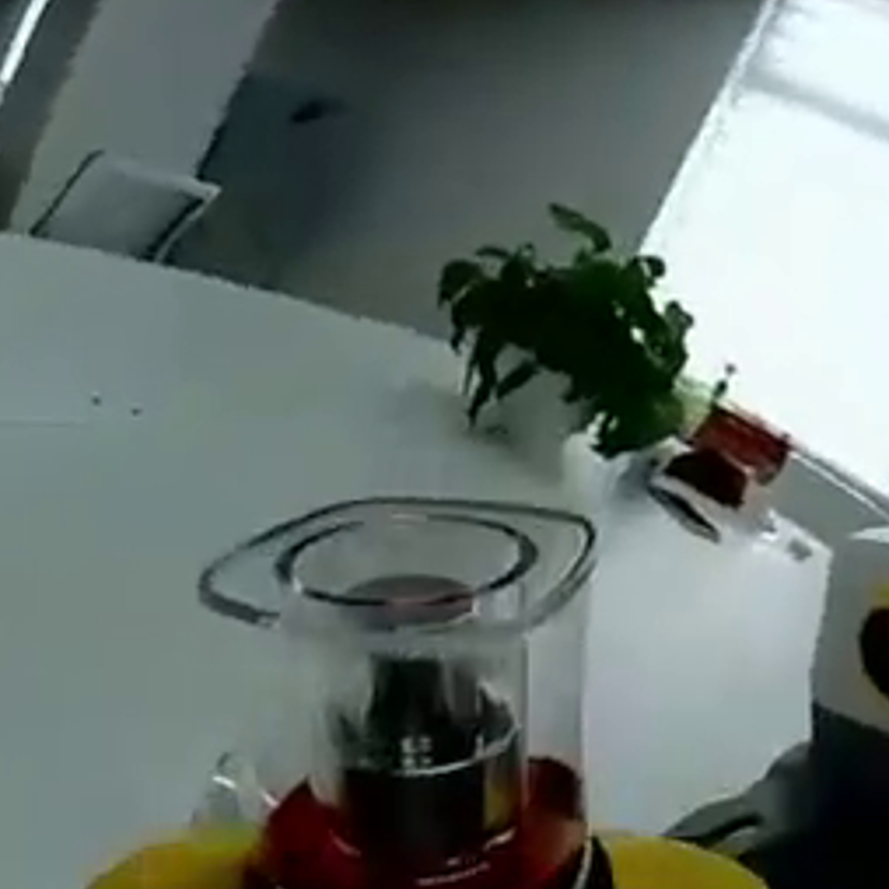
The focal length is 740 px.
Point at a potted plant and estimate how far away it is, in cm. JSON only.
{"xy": [575, 344], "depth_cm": 90.7}
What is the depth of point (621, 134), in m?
2.406
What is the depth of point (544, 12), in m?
2.524
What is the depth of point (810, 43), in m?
2.039
